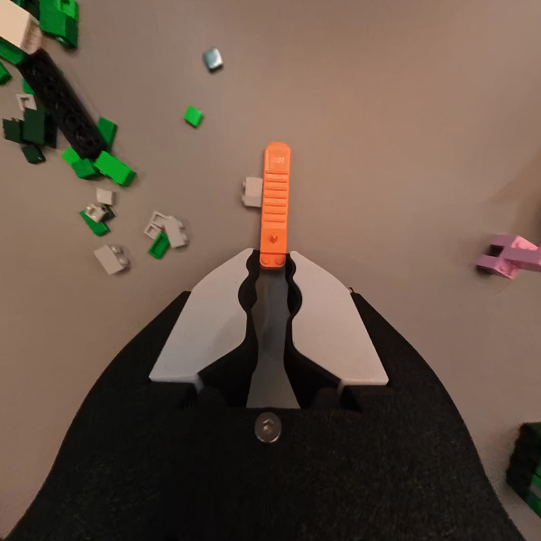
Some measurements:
Which is nearer in depth, point (193, 301) or point (450, 359)? Answer: Point (193, 301)
Compute the depth of point (8, 512) in camera coordinates. Spell it out. Answer: Nineteen centimetres
I'm trying to figure out if point (95, 279) or point (56, 490) is closer to the camera. Which? Answer: Point (56, 490)
